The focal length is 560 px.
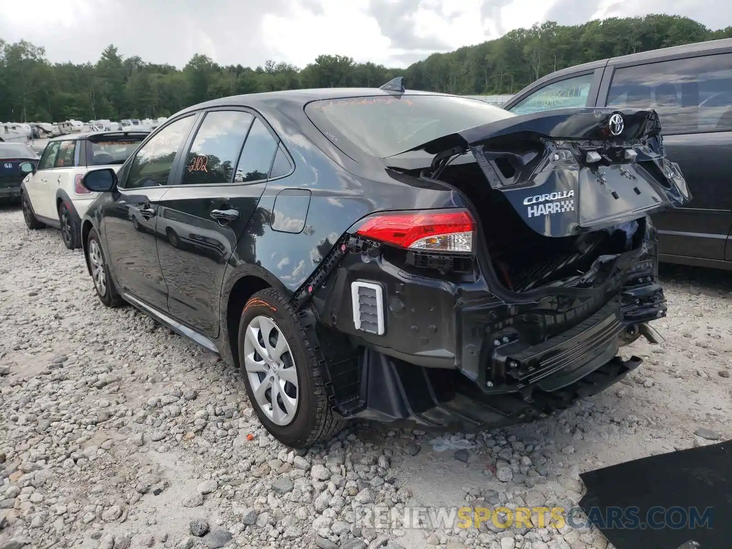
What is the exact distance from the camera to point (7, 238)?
9.22 m

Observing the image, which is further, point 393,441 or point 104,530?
point 393,441

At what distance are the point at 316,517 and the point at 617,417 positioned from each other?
163cm

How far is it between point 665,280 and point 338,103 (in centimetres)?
361

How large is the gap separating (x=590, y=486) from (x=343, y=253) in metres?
1.43

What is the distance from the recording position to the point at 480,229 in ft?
6.68

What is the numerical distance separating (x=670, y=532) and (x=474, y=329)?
1065 millimetres

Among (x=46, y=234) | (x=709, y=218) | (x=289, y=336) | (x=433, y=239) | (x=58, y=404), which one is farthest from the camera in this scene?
(x=46, y=234)

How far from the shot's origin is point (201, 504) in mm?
2424

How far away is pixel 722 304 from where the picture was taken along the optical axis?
14.1ft

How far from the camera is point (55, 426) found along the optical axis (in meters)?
3.12

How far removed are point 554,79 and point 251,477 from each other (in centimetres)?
440

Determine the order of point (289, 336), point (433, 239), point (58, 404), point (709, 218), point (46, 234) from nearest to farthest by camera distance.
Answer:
point (433, 239)
point (289, 336)
point (58, 404)
point (709, 218)
point (46, 234)

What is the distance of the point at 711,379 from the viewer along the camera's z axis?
3.22 meters

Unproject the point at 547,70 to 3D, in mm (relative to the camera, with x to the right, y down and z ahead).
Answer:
(22893, -25658, 70250)

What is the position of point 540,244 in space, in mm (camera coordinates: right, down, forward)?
(789, -135, 2518)

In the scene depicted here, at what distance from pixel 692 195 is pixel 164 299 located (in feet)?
13.2

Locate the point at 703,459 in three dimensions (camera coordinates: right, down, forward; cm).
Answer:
(151, 83, 250)

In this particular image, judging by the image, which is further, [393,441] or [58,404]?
[58,404]

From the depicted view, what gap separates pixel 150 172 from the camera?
3936 millimetres

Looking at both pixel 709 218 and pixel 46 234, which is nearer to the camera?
pixel 709 218

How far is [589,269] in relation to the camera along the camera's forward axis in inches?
95.7

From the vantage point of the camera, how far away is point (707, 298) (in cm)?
444
